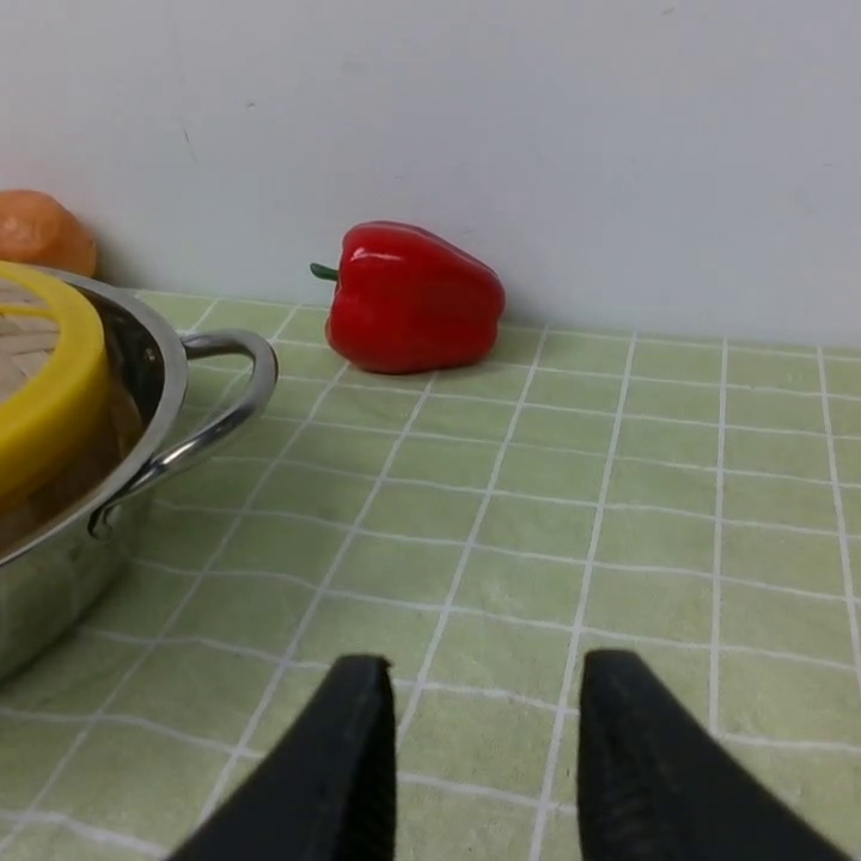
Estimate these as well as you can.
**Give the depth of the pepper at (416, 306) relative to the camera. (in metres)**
Somewhere near 0.532m.

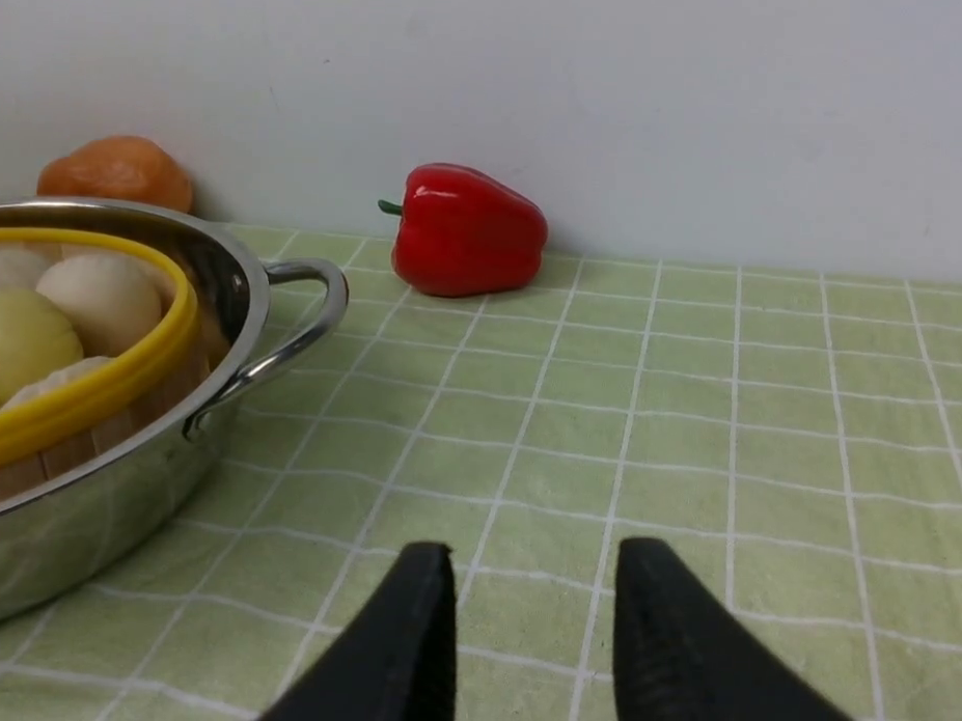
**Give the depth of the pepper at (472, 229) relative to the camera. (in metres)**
Somewhere near 0.528m.

